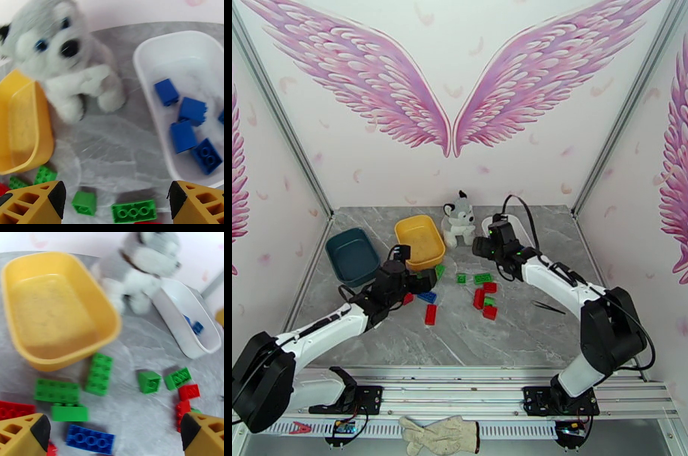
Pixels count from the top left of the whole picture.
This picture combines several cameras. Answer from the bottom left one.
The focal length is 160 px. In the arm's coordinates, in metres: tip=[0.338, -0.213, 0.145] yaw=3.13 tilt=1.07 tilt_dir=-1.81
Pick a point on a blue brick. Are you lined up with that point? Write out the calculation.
Blue brick: pixel (89, 439)
Spot straight below the gripper: (82, 426)
Error right in the picture: about 0.011 m
Error up in the picture: about -0.019 m
Picture right, in the arm's axes = (cos(yaw), sin(yaw)) = (cos(3.13), sin(3.13)) = (-1.000, 0.012)
Picture up, in the arm's axes = (-sin(yaw), cos(yaw)) = (-0.012, -1.000)
Move = error right * picture right + error up * picture up = 0.011 * (-1.000, 0.012) + (-0.019) * (-0.012, -1.000) = (-0.011, 0.019) m
New position = tip + move = (0.338, -0.213) + (-0.011, 0.019) = (0.327, -0.194) m
Length of the move = sqrt((-0.011)^2 + 0.019^2) = 0.022 m
Lined up (within 0.02 m)? 0.022 >= 0.02, so no
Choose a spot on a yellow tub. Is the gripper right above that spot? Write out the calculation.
Yellow tub: pixel (58, 313)
Spot straight below the gripper: (82, 426)
Error right in the picture: about -0.063 m
Error up in the picture: about 0.188 m
Picture right, in the arm's axes = (cos(yaw), sin(yaw)) = (cos(3.13), sin(3.13)) = (-1.000, 0.012)
Picture up, in the arm's axes = (-sin(yaw), cos(yaw)) = (-0.012, -1.000)
Move = error right * picture right + error up * picture up = -0.063 * (-1.000, 0.012) + 0.188 * (-0.012, -1.000) = (0.061, -0.189) m
New position = tip + move = (0.338, -0.213) + (0.061, -0.189) = (0.399, -0.402) m
Length of the move = sqrt(0.061^2 + (-0.189)^2) = 0.199 m
Lined up (within 0.02 m)? 0.199 >= 0.02, so no
